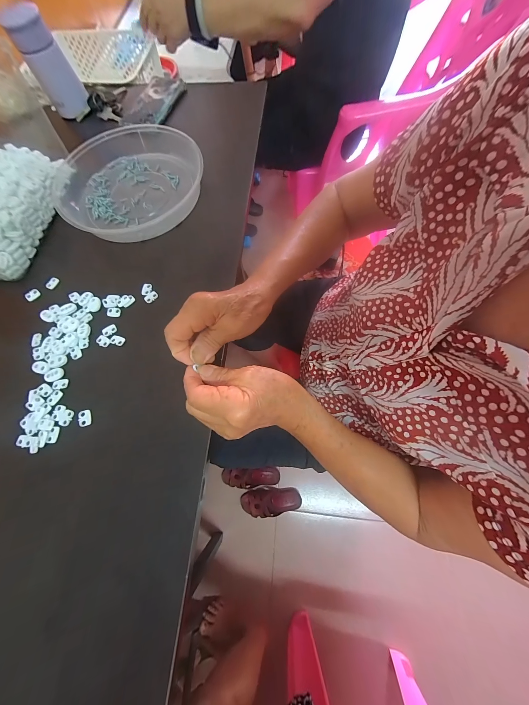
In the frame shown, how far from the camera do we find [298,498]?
88.3 cm

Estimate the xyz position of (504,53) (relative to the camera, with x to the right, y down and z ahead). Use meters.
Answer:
(0.149, -0.186, 0.146)

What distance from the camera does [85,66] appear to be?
67.7 centimetres

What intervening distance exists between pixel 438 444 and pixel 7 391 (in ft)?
1.86

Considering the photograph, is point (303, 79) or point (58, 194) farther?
point (303, 79)

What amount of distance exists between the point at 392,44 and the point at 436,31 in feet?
0.72

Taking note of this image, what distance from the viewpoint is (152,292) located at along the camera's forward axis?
0.34 meters

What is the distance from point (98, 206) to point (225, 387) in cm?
42.6

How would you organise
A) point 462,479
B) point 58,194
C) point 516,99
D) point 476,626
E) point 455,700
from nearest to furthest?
point 516,99, point 462,479, point 58,194, point 455,700, point 476,626

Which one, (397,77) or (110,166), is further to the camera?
(397,77)

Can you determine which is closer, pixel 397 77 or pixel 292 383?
pixel 292 383

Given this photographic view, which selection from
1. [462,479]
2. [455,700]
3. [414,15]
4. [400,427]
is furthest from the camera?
[455,700]

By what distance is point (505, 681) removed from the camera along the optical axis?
0.96m

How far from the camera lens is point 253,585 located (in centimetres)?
85.5

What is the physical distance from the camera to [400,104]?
0.63 meters

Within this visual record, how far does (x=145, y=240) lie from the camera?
0.37 meters

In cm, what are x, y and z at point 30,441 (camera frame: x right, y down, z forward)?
(-27.7, 10.5, 27.8)

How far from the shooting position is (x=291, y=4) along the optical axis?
475mm

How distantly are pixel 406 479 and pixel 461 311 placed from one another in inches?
7.46

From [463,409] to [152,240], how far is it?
445 millimetres

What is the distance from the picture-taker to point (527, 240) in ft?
0.41

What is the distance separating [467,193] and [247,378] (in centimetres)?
21.6

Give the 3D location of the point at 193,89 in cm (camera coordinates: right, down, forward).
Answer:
(-15.5, -57.7, 51.5)
